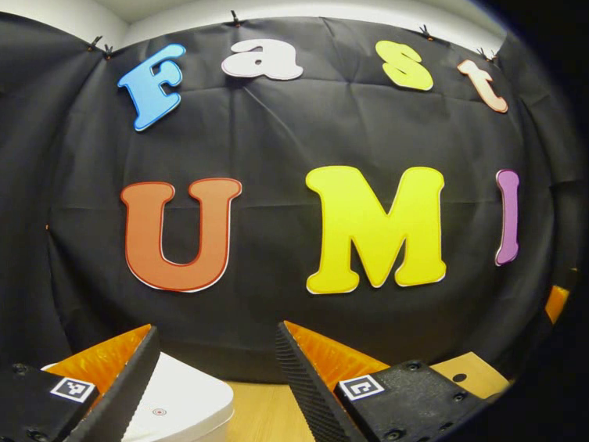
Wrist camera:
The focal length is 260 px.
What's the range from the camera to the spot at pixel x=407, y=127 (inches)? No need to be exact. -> Roughly 21 inches.
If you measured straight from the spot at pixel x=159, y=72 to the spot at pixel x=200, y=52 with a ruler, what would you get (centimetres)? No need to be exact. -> Roughly 15 centimetres.
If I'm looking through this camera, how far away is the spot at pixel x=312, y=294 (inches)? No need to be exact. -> Roughly 19 inches.
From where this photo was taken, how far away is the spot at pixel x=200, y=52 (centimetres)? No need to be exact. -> Roughly 57 centimetres.
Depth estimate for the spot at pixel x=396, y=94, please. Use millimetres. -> Roughly 566 millimetres.
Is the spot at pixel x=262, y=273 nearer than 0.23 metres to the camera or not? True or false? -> False.
